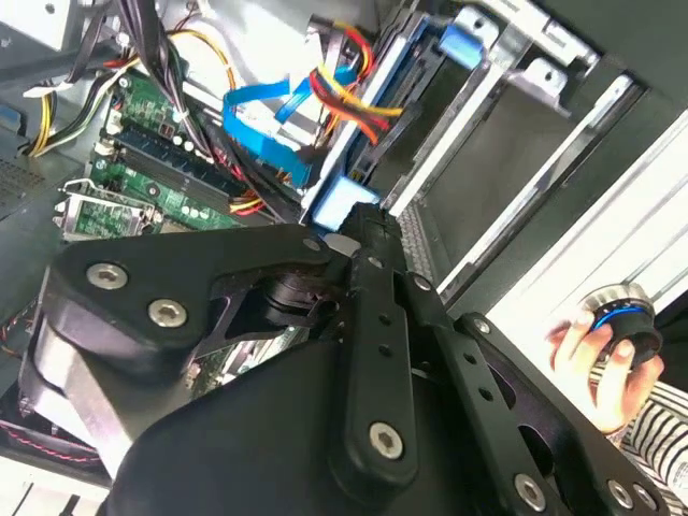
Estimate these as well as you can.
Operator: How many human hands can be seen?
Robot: There is one human hand in view.
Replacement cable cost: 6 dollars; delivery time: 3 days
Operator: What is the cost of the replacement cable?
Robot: The replacement cable costs 6 dollars.
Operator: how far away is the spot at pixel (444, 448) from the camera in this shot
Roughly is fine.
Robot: 3 in
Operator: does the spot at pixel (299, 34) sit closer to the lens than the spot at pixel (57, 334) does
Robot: no
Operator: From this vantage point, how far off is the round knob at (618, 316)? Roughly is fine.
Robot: 15 in
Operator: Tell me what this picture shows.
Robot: A black mechanical gripper reaches into an open computer case with a green circuit board, coloured cables and metal drive bays, while a person's hand in a striped sleeve holds a dark round knob at the right.
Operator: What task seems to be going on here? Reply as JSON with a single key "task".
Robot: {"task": "using a gripper to work inside an open computer case"}
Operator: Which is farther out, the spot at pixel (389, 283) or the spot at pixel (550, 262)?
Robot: the spot at pixel (550, 262)
